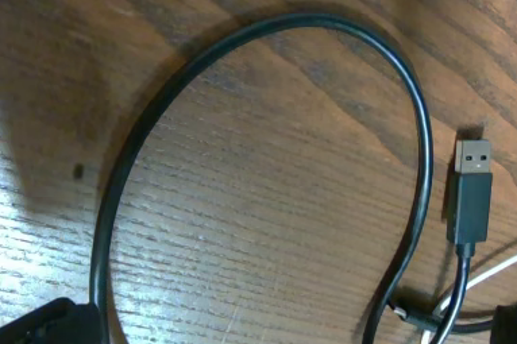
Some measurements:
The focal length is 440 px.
How far forward, along the gripper's axis, is the black USB plug at pixel (470, 185) from the tips of the jaws?

approximately 0.075 m

What direction, left or right, puts the gripper in line with the black USB plug at pixel (470, 185)?

right

